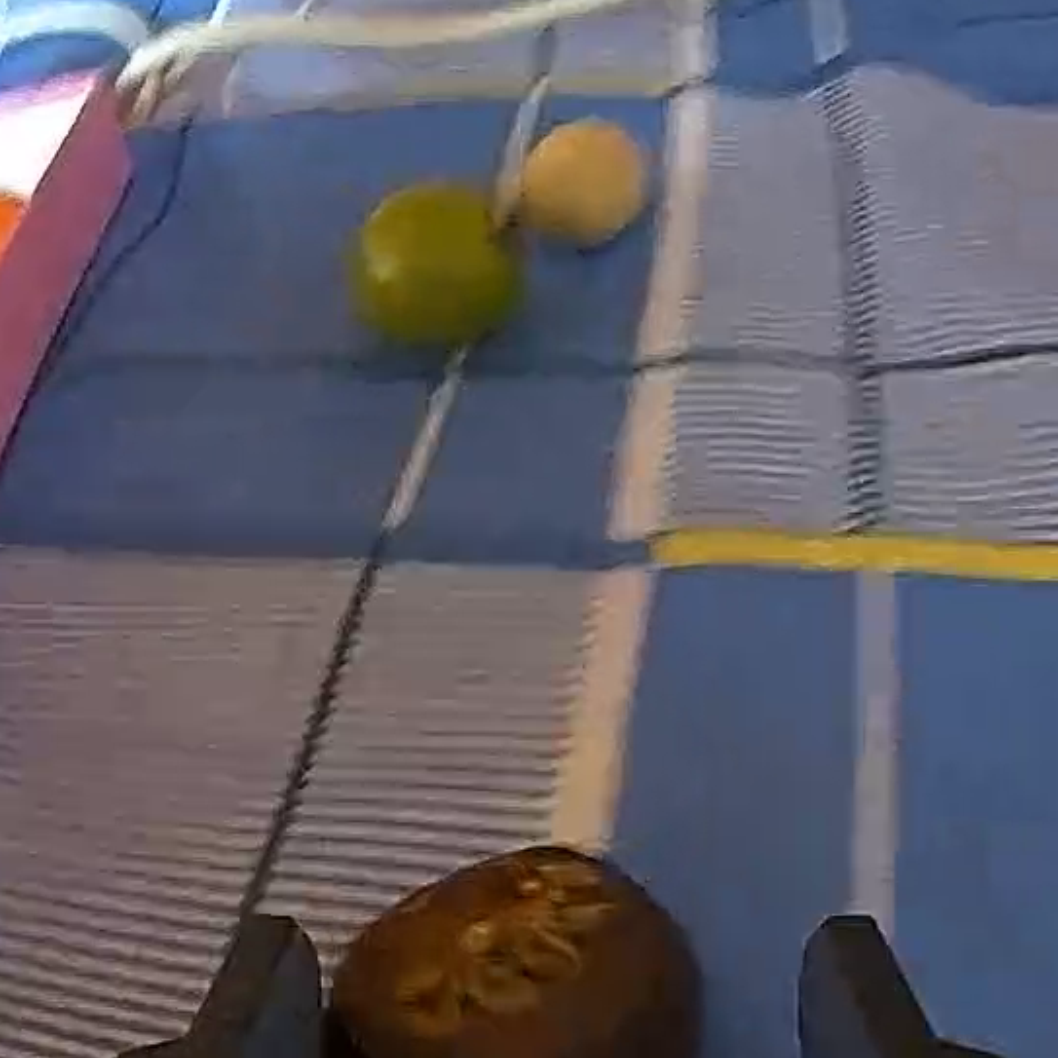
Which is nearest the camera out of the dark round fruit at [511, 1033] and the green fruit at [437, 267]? Out of the dark round fruit at [511, 1033] and the green fruit at [437, 267], closest to the camera is the dark round fruit.
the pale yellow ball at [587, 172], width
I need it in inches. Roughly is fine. Measured across, the pale yellow ball at [587, 172] comes to 1 inch.
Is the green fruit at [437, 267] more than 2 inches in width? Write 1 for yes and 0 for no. 0
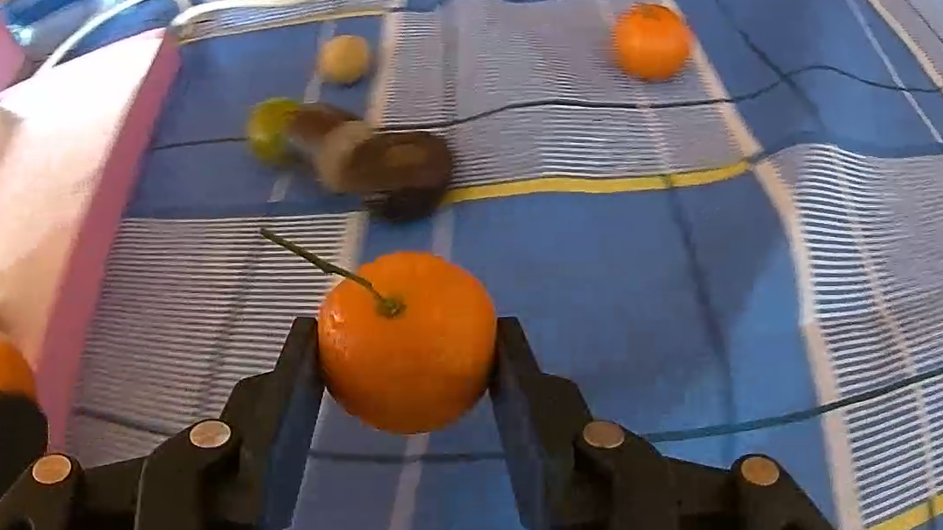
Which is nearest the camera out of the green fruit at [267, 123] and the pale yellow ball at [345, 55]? Out of the green fruit at [267, 123] and the pale yellow ball at [345, 55], closest to the camera is the green fruit.
